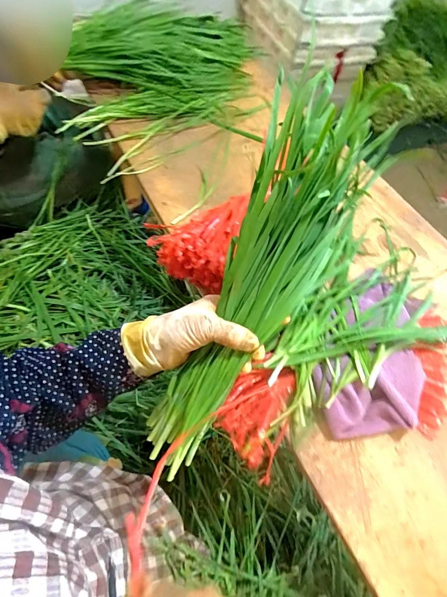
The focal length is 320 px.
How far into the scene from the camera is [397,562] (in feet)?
1.10

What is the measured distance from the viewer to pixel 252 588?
16.92 inches

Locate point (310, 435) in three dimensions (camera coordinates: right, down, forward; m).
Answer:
(0.107, 0.169, 0.392)

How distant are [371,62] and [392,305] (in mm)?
1836

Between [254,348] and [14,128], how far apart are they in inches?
25.49

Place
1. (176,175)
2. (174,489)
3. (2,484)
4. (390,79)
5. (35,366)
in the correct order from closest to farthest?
(2,484) → (35,366) → (176,175) → (174,489) → (390,79)

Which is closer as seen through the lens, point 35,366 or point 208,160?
point 35,366

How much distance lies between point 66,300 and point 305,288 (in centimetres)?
54.4

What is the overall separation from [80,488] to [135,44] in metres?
0.83

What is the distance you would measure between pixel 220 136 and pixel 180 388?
21.82 inches

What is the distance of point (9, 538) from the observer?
0.20m

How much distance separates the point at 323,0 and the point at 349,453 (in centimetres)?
177.9

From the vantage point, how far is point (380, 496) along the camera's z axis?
14.47 inches

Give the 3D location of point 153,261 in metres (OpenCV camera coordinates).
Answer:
(-0.203, -0.107, 0.918)

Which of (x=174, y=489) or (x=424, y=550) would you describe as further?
(x=174, y=489)

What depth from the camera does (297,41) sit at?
1.40m

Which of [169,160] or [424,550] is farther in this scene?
[169,160]

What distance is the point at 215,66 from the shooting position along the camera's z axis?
0.80 metres

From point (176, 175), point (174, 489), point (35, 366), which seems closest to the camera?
point (35, 366)

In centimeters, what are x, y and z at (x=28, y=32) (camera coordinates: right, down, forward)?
(-39.5, -53.8, 64.2)

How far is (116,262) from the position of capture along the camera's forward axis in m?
0.83

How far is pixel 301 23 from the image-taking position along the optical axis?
137.9 centimetres

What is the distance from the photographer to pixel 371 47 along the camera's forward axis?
1638 millimetres
